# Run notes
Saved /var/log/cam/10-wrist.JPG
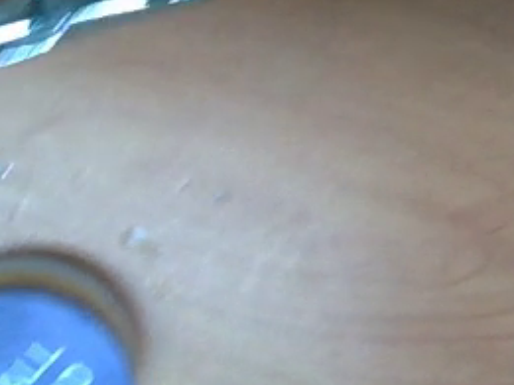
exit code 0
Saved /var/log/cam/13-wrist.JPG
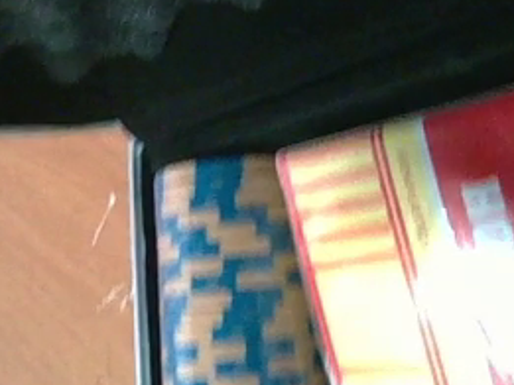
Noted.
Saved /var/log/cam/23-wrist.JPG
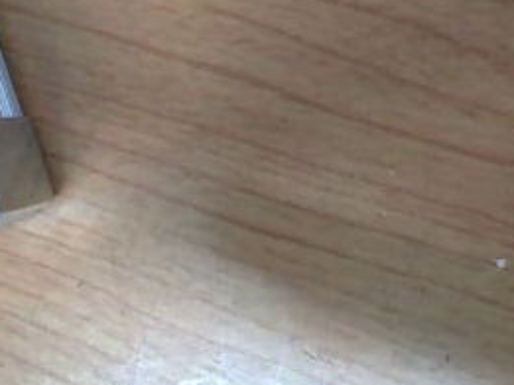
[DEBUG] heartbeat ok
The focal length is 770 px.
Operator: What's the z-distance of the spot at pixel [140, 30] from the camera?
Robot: 12.4 cm
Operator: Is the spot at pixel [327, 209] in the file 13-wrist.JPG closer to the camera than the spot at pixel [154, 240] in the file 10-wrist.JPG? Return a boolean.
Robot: true
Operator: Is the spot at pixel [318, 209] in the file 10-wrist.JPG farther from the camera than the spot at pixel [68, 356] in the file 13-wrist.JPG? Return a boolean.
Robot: false
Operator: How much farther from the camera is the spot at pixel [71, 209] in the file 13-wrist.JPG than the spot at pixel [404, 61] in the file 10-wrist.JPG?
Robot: 12.0 cm
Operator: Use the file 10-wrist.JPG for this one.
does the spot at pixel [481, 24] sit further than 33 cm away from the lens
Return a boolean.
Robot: false
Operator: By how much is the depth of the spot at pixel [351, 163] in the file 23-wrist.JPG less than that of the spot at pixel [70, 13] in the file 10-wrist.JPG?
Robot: 2.7 cm
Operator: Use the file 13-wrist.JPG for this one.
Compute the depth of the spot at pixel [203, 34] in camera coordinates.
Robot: 16.5 cm
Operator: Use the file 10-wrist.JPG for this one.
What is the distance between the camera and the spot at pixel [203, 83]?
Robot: 15.7 cm
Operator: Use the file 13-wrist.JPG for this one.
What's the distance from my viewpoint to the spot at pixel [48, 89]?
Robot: 17.8 cm
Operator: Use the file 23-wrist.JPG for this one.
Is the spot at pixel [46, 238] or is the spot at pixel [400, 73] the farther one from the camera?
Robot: the spot at pixel [46, 238]
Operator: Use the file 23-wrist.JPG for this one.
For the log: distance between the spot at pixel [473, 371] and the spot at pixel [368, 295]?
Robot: 1.8 cm
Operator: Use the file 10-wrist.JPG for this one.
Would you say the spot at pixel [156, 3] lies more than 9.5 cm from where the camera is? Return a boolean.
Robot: true
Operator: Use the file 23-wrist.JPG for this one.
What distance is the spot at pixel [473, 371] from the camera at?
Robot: 11.0 cm
